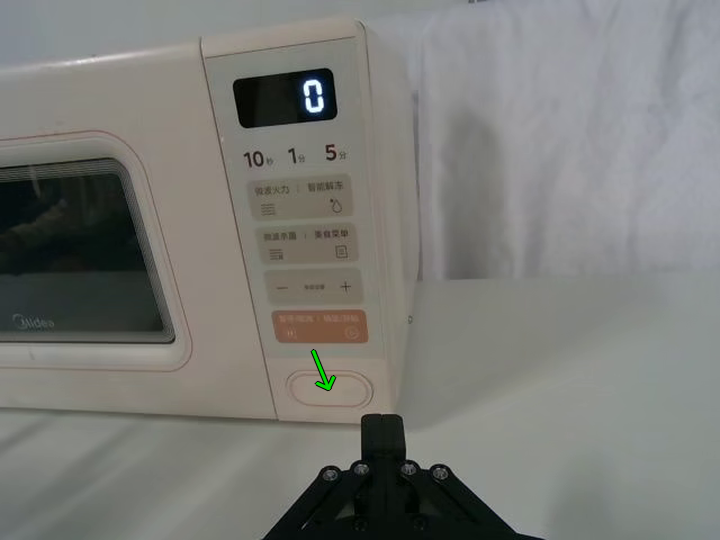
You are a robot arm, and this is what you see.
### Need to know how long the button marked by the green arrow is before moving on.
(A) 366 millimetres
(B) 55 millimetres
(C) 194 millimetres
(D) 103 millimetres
(B) 55 millimetres

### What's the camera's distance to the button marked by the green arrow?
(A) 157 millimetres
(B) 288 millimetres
(B) 288 millimetres

